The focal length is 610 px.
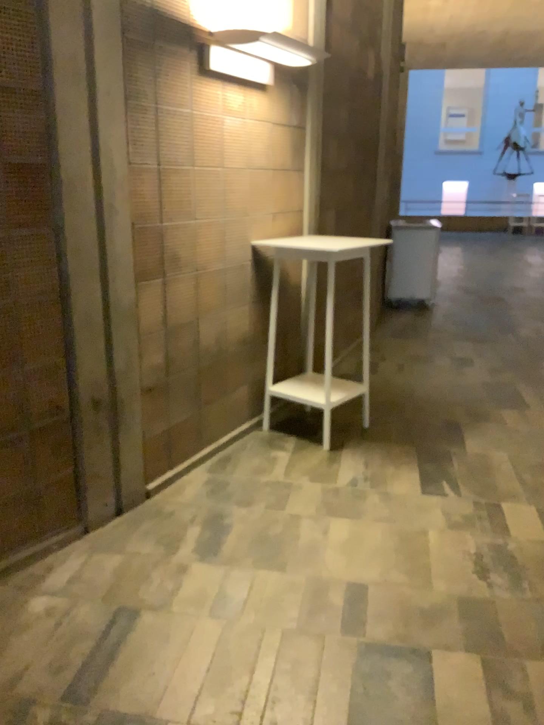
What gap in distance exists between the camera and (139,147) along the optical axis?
2602 mm

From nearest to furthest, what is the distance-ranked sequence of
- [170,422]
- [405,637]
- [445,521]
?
[405,637] → [445,521] → [170,422]

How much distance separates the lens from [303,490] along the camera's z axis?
3.07 meters

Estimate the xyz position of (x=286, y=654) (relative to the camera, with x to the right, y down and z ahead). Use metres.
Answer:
(0.05, 0.99, 2.02)

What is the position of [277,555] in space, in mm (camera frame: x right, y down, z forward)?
(29, 841, 2547)

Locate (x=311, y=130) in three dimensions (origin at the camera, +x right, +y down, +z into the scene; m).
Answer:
(0.27, -1.50, 4.08)

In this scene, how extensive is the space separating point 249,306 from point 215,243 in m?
0.54

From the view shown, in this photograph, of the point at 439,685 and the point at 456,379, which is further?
the point at 456,379

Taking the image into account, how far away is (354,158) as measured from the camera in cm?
478

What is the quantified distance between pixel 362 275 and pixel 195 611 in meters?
2.08

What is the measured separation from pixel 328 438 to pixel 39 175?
214cm

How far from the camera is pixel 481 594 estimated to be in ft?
7.55

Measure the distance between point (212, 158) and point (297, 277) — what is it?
124cm

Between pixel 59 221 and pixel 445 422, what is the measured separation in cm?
270

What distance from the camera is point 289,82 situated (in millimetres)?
3662

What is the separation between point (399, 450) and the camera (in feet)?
11.6

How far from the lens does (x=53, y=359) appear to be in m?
2.42

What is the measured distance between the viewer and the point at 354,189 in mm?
4812

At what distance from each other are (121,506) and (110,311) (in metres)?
0.92

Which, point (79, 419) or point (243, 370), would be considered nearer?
point (79, 419)

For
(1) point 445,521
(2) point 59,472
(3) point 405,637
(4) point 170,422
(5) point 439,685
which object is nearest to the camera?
(5) point 439,685

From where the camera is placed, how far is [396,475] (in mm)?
3227

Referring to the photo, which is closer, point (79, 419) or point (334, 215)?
point (79, 419)
